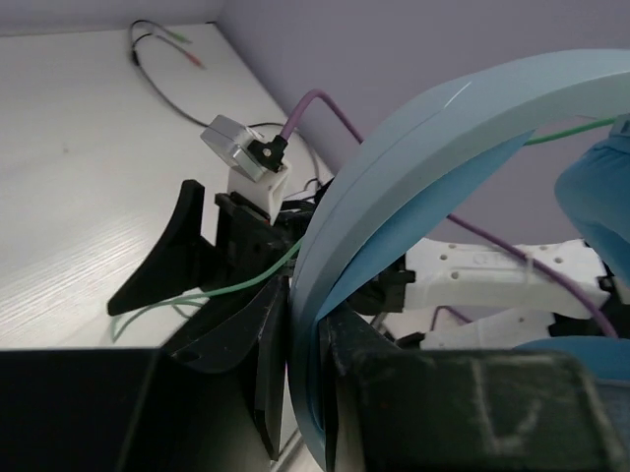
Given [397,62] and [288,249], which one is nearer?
[288,249]

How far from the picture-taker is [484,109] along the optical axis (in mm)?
83

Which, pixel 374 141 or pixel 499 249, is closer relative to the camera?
pixel 374 141

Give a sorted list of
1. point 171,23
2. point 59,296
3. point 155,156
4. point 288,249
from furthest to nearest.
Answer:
point 171,23, point 155,156, point 59,296, point 288,249

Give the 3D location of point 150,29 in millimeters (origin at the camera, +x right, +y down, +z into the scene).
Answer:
(-315, -398, 717)

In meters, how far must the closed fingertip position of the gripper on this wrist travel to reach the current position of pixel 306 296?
0.048

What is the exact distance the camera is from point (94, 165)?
0.538m

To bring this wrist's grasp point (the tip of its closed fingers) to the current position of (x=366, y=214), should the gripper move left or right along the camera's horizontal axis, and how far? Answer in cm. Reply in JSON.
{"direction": "right", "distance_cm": 1.7}

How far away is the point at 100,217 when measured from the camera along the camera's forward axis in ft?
1.683

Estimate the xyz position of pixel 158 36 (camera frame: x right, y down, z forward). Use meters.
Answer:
(-0.301, -0.388, 0.723)

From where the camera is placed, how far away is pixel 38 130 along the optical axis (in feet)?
1.684

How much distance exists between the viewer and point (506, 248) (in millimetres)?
374

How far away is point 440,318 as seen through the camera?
865 mm

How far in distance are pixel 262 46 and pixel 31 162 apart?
531 mm

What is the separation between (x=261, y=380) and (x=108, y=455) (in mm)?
49

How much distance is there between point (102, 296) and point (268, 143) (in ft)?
1.092

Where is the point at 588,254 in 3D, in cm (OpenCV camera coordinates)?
(25.4, 1.2, 35.8)

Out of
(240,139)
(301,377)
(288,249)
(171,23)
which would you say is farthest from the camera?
(171,23)

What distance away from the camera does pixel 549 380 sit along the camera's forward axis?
3.2 cm

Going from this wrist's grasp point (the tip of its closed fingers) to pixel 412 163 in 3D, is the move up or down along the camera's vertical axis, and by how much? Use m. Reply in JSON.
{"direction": "up", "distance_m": 0.034}

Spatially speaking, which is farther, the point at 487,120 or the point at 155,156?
the point at 155,156

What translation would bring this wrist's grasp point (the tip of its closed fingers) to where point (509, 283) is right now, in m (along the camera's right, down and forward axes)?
(0.187, 0.024, 0.212)

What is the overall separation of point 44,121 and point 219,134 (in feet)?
1.329

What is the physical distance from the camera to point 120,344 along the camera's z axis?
1.516ft

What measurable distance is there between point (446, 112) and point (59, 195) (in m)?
0.546

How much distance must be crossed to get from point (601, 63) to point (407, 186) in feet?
0.159

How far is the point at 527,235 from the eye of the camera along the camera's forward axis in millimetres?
718
